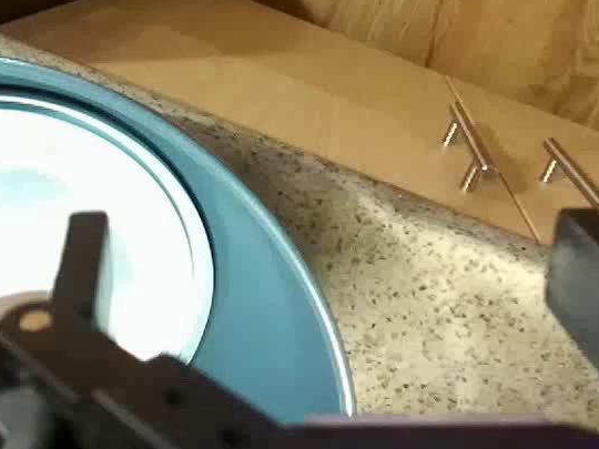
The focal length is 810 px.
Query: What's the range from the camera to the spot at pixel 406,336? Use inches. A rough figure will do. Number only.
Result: 17
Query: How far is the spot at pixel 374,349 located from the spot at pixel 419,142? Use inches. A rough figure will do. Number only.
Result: 7
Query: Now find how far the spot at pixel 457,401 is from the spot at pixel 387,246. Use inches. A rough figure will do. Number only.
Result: 4
